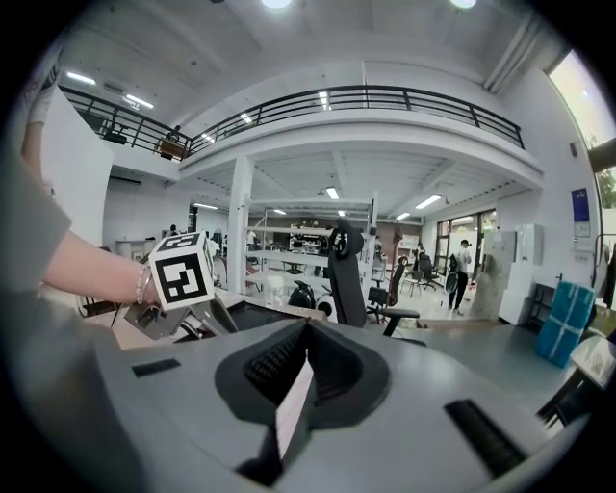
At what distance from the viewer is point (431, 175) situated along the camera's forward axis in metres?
2.302

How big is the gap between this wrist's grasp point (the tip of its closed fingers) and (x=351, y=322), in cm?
53.4

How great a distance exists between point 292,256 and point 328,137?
1.877 m

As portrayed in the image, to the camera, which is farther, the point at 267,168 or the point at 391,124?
the point at 267,168

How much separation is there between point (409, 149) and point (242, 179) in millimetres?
2571

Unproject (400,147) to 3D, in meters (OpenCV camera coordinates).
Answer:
(1.216, -1.345, 1.543)

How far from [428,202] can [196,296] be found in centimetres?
455.8

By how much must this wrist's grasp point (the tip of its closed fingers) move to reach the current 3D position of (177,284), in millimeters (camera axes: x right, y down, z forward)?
(-150, -9, 25)

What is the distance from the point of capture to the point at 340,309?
0.497m

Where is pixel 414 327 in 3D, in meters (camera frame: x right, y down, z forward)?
(1.571, 1.226, 1.754)

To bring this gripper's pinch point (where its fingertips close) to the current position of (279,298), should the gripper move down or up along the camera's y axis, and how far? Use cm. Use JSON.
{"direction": "down", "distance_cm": 14.2}

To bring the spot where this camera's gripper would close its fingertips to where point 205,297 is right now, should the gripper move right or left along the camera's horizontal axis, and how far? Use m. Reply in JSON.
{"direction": "left", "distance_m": 0.122}

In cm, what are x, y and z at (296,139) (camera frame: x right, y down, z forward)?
(-20.3, -157.2, 181.4)

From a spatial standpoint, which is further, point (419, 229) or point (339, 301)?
point (419, 229)

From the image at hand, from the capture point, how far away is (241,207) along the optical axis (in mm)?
2212

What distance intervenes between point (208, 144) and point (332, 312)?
4.723 meters

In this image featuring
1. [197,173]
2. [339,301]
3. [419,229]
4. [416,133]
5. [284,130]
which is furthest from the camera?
[419,229]

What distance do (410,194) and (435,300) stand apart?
3.064m

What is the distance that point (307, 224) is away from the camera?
599.4 centimetres

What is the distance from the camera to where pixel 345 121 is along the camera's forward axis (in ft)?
5.133

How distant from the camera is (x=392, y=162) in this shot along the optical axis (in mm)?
2337

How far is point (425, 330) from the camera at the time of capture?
162.4 cm

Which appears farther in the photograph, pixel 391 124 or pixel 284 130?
pixel 284 130

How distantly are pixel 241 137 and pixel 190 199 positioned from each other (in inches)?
154.39

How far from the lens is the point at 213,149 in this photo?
7.334ft

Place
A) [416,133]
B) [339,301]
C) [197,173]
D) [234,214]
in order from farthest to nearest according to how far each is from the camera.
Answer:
1. [197,173]
2. [234,214]
3. [416,133]
4. [339,301]

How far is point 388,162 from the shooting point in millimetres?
2360
